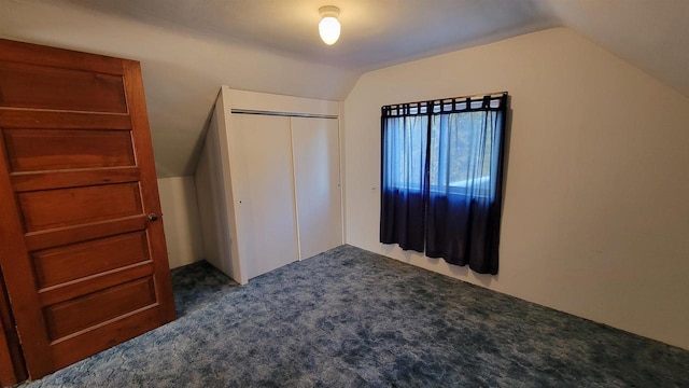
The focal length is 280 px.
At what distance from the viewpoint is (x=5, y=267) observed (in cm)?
165

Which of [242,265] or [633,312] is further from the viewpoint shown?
[242,265]

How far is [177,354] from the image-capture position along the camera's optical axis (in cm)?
197

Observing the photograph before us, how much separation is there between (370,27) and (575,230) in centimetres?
222

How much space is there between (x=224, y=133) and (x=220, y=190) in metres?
0.65

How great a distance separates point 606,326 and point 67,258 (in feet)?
12.8

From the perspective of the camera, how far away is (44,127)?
1.71 metres

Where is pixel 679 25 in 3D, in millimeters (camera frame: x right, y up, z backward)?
(1410, 708, -1183)

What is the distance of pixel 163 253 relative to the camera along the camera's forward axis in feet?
7.31

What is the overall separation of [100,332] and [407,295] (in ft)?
7.95

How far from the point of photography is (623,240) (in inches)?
80.7

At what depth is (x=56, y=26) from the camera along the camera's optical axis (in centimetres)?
166

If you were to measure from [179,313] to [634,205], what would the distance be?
3643mm

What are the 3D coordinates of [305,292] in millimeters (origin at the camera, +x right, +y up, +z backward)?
(-386, -967, -2762)

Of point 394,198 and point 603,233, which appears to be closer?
point 603,233

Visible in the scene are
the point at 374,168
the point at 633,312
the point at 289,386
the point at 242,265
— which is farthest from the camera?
the point at 374,168

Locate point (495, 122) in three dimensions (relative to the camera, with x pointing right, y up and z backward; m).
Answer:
(1.30, 0.61, -2.41)

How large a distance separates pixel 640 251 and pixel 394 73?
2.57 metres

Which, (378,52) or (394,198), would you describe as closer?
(378,52)

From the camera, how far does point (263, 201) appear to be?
309 centimetres

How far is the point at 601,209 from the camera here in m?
2.11

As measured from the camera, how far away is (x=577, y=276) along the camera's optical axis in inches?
89.2

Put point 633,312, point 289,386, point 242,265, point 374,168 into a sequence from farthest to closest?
point 374,168 → point 242,265 → point 633,312 → point 289,386
